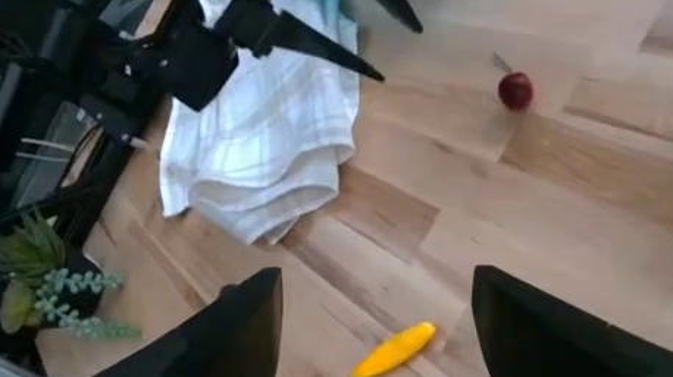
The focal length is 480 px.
How far is the point at (438, 119) from where the picture was taken in mm? No need to be exact. Digits only.

350

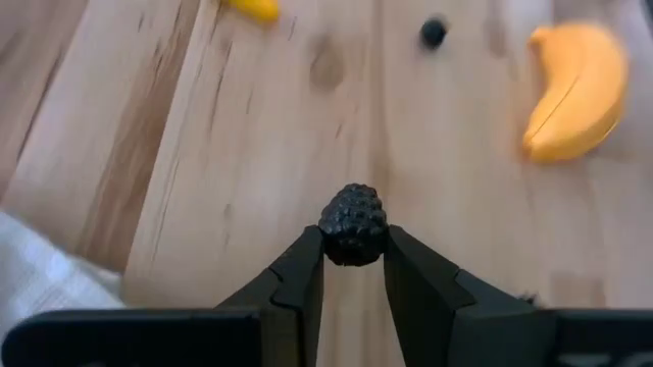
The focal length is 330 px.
How far is the point at (398, 192) from where the picture was taken in mm? No need to be exact. Digits only.

154

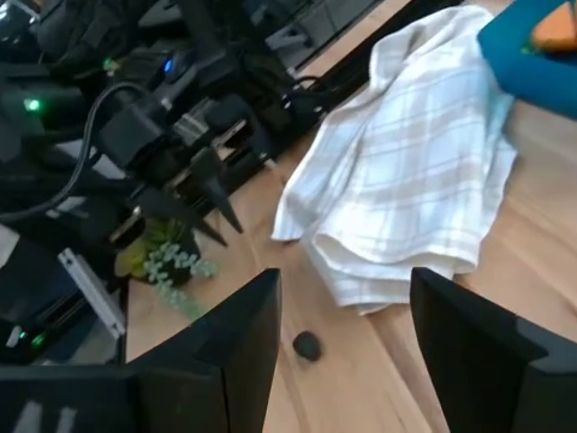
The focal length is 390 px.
How far is the point at (34, 156) from where the picture was taken in mm? No need to be exact. Digits only.

332

